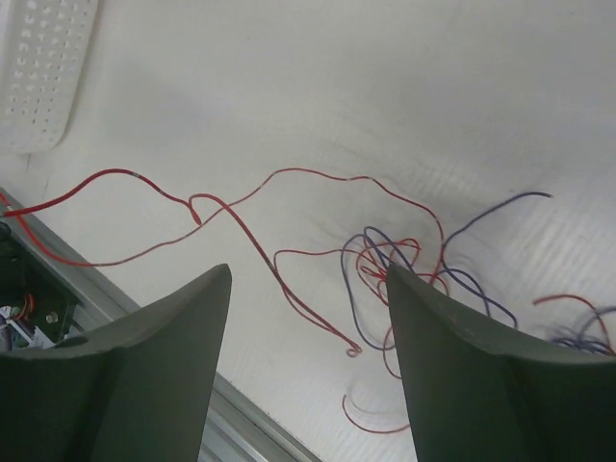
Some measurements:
> Side of the white basket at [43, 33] with respect to the end effector: left or right?
Left, no doubt.
